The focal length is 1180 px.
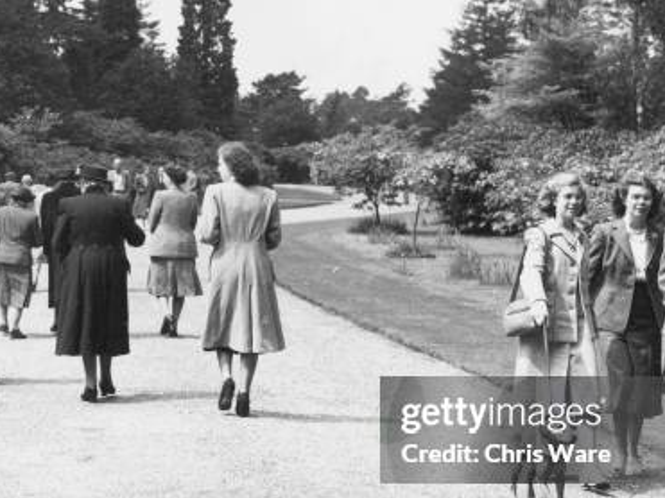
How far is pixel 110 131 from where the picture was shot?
50789mm

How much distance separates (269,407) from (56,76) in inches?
1662

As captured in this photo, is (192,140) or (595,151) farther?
(192,140)

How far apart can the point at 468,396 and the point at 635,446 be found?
1.87m

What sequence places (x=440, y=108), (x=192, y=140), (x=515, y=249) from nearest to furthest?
1. (x=515, y=249)
2. (x=192, y=140)
3. (x=440, y=108)

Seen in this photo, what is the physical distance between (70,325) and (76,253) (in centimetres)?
56

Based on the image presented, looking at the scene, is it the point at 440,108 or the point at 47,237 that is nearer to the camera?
the point at 47,237

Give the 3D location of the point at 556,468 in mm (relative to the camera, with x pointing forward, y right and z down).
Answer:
(5940, 1122, 1101)

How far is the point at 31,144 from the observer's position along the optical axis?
40055 millimetres

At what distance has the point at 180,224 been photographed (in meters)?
12.4

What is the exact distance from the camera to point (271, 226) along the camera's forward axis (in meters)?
8.39

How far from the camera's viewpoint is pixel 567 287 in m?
6.21

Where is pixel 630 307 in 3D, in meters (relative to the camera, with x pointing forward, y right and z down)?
(7.10, 1.76, 0.35)

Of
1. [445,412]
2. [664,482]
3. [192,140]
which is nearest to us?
[664,482]

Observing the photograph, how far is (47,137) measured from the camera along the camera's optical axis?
149 ft

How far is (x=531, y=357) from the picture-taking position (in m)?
6.20

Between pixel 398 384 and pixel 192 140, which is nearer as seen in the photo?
pixel 398 384

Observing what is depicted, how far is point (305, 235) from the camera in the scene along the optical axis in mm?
31477

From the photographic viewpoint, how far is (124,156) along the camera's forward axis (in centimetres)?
5052

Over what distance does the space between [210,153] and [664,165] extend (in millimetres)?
40993

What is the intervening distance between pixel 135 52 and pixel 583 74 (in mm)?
34806

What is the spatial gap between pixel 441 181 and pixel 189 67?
53938 mm

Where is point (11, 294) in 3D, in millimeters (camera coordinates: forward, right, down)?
(12348, -3387, 480)
